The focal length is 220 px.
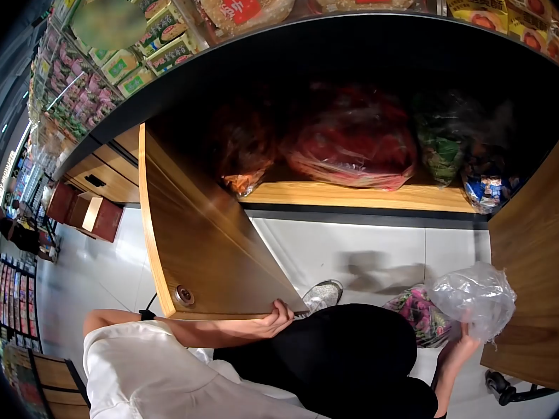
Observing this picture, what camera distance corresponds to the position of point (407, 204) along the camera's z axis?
1.711 feet

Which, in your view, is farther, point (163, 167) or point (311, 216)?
point (311, 216)

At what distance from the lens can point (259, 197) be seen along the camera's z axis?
2.307ft

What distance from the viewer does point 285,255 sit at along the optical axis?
0.723 meters

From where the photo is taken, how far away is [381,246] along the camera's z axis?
0.619 metres

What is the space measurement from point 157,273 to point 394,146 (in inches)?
21.06

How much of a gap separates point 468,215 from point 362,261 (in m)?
0.358

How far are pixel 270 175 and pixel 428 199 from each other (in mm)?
522

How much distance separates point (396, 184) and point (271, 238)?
0.460m

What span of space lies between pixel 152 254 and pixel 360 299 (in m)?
0.554

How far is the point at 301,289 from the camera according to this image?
2.119 feet

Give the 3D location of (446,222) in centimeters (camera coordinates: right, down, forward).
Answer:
(46.1, 3.7, 47.3)

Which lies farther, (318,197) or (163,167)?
(318,197)

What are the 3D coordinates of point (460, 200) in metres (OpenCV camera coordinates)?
(0.513, -0.026, 0.459)

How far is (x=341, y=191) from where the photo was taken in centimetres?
61.0

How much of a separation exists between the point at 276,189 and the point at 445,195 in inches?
20.66

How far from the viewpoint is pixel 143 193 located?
0.709 ft

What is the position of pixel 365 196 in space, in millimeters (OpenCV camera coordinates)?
(239, -37, 572)

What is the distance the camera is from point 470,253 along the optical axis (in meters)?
0.475

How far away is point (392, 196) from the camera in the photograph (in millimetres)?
543

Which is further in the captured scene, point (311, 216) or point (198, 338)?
point (311, 216)
